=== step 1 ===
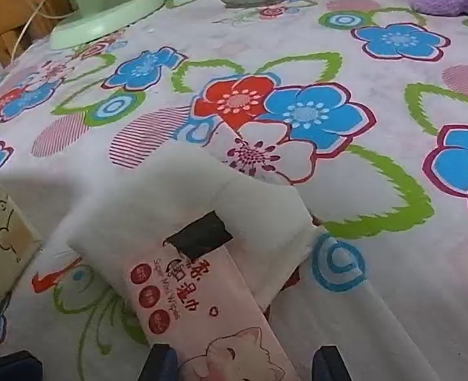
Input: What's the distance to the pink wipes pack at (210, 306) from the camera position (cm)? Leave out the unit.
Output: 12.3
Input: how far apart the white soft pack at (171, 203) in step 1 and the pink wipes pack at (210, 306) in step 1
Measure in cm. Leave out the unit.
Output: 4.7
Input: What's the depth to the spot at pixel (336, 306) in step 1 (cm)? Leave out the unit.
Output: 13.4
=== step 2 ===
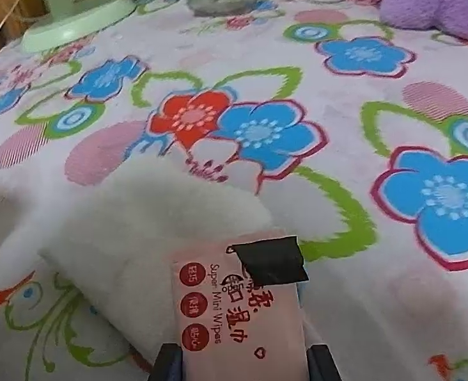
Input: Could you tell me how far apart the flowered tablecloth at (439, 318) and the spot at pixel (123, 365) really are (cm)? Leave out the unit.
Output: 12.3
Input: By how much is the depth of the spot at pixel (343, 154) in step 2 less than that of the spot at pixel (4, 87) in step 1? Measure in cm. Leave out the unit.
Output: 22.3
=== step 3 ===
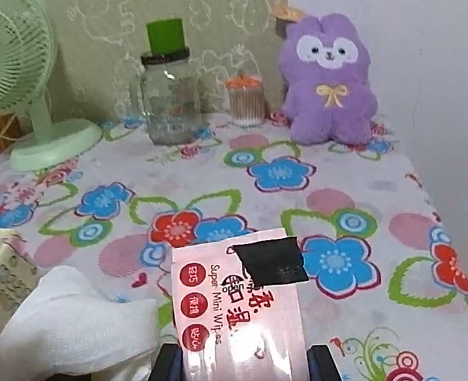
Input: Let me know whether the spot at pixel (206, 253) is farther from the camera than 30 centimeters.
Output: No.
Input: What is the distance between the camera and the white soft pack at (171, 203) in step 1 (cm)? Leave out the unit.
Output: 15.3
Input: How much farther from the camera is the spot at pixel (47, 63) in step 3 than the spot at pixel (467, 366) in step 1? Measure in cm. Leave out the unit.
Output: 38.4
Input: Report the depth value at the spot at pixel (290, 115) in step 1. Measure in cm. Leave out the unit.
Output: 22.9
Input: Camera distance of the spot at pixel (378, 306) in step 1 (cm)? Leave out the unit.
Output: 13.0
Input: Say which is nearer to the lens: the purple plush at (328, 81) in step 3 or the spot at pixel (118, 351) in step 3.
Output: spot at pixel (118, 351) in step 3
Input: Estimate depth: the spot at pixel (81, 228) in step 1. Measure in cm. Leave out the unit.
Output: 16.1
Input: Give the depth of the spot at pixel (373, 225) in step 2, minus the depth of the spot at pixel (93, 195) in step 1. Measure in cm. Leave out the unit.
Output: -4.3
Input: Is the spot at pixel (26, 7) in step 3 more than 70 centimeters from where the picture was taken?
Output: No.
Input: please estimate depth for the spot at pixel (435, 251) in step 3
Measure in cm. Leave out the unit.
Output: 34.1
